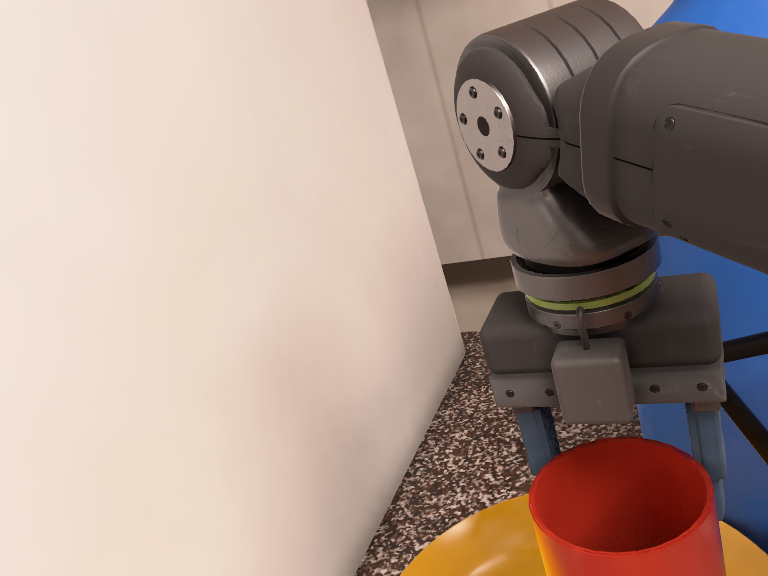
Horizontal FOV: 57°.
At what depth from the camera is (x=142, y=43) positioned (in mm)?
502

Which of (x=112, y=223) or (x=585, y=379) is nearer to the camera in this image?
(x=585, y=379)

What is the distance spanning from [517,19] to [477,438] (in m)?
0.631

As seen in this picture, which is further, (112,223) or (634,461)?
(112,223)

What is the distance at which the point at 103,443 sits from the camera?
0.436 m

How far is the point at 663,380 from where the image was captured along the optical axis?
33.6 centimetres

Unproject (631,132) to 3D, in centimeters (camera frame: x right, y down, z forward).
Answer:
(8.5, -5.3, 24.4)

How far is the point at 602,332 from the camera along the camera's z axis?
0.331m

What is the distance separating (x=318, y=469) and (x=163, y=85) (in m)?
0.352

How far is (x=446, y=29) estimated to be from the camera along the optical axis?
1.109m

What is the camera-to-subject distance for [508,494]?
0.722 meters

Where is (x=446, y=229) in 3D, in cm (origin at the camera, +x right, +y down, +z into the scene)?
(11.1, -10.4, 126.6)

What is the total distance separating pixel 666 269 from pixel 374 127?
43.7 centimetres

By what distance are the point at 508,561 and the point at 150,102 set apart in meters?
0.469

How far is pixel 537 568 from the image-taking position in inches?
23.72

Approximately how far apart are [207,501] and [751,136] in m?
0.433

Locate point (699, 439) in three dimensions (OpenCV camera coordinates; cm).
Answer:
(15.8, 7.6, 35.7)

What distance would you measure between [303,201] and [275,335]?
0.138m

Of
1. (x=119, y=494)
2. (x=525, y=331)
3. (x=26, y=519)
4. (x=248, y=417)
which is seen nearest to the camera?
(x=525, y=331)

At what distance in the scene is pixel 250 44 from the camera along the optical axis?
0.620 m

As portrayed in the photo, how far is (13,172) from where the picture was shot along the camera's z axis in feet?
1.313

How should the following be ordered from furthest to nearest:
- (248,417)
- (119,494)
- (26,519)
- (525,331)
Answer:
(248,417)
(119,494)
(26,519)
(525,331)

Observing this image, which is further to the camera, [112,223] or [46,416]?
[112,223]
